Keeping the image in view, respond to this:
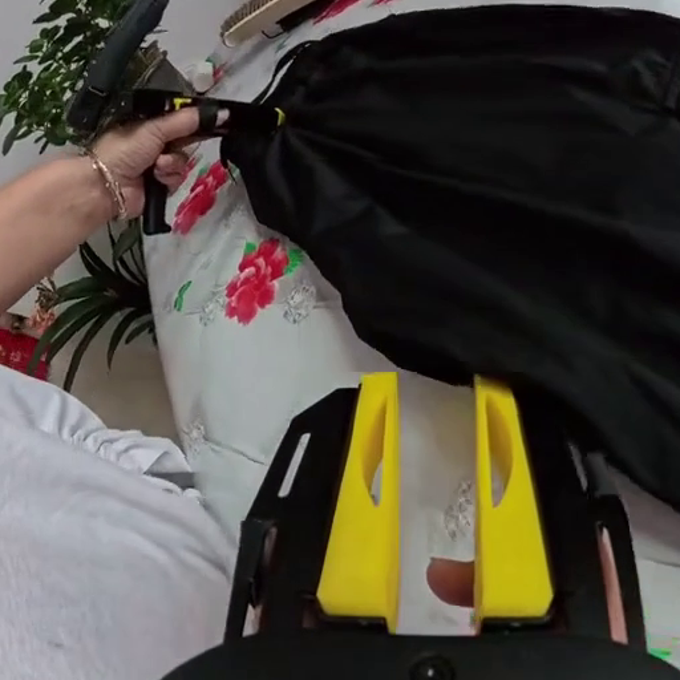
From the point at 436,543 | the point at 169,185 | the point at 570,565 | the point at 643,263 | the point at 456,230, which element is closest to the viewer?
the point at 570,565

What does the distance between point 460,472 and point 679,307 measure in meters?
0.13

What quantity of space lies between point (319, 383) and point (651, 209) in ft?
0.67

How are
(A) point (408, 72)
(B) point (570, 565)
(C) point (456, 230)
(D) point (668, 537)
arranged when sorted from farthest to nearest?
1. (A) point (408, 72)
2. (C) point (456, 230)
3. (D) point (668, 537)
4. (B) point (570, 565)

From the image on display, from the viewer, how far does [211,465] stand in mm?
272

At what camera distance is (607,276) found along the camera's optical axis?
5.36 inches

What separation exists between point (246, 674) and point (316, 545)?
0.03m

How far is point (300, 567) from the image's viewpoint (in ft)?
0.21

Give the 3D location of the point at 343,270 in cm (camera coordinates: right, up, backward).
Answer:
(0.1, 4.0, -21.8)

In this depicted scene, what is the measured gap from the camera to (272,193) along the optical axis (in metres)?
0.30

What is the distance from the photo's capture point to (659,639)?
7.7cm

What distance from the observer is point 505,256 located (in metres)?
0.17

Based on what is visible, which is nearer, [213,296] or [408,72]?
[408,72]

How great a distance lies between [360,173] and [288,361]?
136 millimetres

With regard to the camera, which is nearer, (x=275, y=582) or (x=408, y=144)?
(x=275, y=582)

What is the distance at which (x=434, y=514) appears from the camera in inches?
6.46

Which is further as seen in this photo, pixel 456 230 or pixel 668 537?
pixel 456 230

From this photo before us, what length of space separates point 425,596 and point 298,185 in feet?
0.93

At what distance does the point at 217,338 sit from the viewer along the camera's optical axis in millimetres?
326

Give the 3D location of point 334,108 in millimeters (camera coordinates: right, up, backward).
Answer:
(-12, 188, -279)

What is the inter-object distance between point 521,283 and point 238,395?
210 millimetres

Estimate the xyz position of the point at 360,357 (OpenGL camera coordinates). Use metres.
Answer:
(0.012, -0.010, -0.220)

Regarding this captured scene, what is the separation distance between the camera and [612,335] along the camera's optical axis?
128 mm
